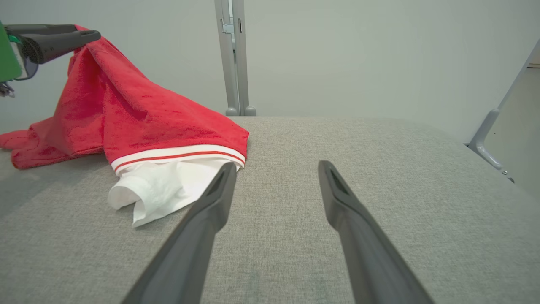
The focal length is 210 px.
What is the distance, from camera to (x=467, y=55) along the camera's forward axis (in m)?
0.63

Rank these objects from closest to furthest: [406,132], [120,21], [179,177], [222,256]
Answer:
[222,256] < [179,177] < [406,132] < [120,21]

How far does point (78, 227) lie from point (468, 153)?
0.51 m

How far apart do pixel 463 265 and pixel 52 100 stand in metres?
1.00

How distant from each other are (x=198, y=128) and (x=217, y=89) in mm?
456

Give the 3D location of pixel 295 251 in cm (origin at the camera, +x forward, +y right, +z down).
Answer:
(17.4, 2.1, 8.3)

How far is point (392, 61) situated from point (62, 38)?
743 mm

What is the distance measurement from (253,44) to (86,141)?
48.3cm

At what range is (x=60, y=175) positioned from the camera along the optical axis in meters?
0.24

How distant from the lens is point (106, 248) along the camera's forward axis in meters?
0.17

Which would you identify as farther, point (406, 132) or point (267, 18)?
point (267, 18)

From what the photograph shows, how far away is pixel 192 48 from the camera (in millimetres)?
577

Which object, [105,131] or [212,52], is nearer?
[105,131]

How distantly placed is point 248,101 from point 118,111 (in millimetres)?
477

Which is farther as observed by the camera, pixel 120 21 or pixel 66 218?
pixel 120 21

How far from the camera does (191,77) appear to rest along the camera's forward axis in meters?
0.62

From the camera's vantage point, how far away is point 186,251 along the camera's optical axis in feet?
0.21

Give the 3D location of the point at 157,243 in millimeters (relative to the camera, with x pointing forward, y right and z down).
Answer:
(174, -95, 78)

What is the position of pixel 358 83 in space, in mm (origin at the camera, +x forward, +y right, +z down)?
(665, 286, -218)

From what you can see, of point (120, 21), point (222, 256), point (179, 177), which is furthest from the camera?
point (120, 21)

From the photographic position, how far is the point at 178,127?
226mm

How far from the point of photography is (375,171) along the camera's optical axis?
0.26 meters

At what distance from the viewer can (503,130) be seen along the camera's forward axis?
0.80 m
